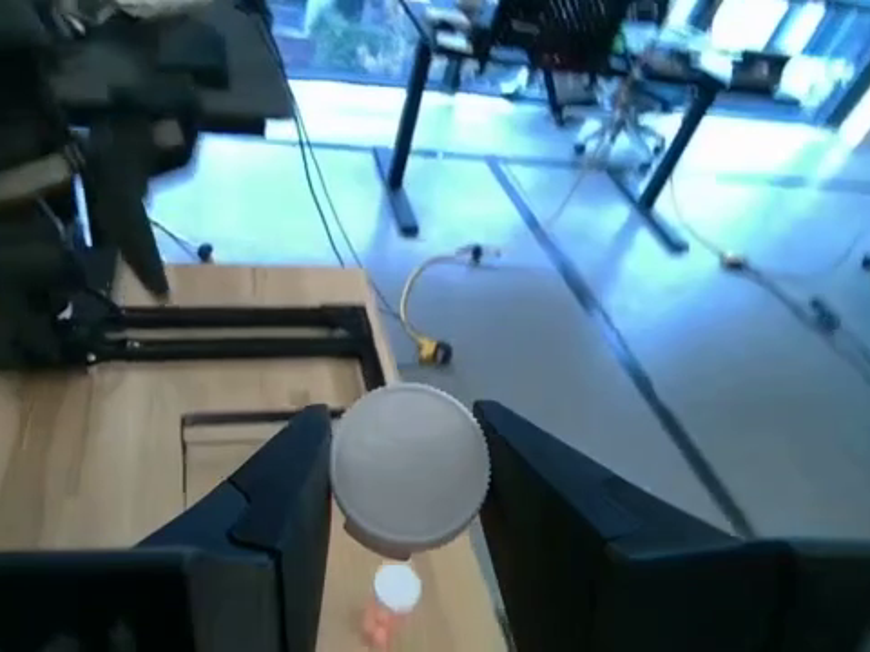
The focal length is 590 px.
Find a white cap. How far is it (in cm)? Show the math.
Pixel: (408, 450)
Edges: (382, 388), (435, 546)
Size in pixels = √((435 - 382)² + (546 - 388)²) = 167 px
Physical size ≈ 2.6 cm
Distance = focal length × physical size / size in pixels = 590 × 2.6 / 167 = 9.2 cm
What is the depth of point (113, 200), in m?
0.265
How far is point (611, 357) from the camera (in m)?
2.158
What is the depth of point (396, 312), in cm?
213.6
